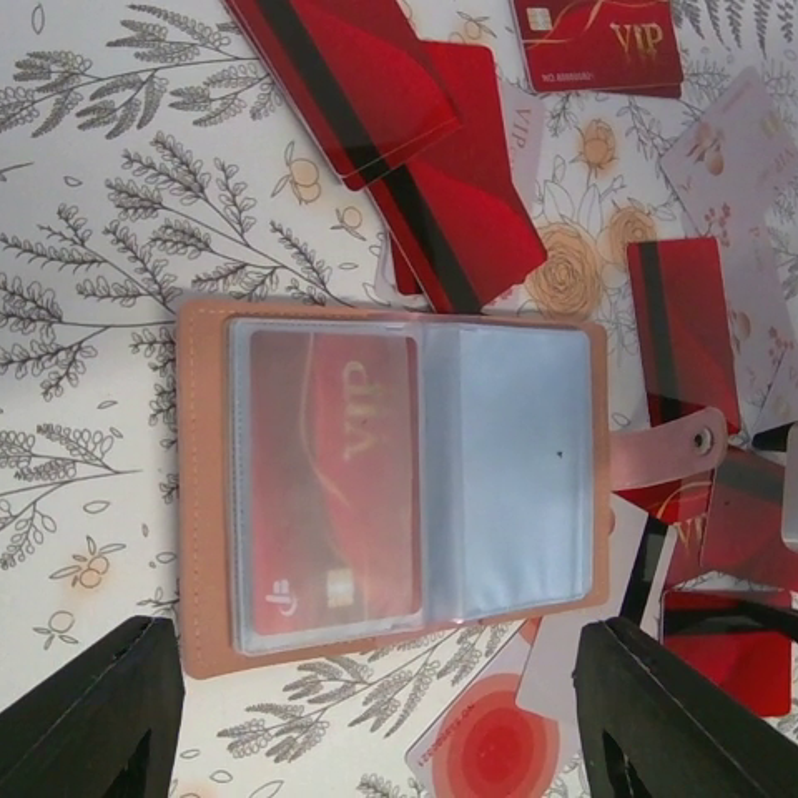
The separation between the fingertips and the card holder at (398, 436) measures 129 mm.
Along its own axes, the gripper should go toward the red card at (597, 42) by 85 mm right and 79 mm up.
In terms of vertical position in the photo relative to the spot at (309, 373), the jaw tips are further down.
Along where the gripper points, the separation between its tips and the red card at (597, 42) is 244 mm.
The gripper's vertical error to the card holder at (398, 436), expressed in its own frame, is 33 mm down.
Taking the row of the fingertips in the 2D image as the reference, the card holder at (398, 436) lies above it.
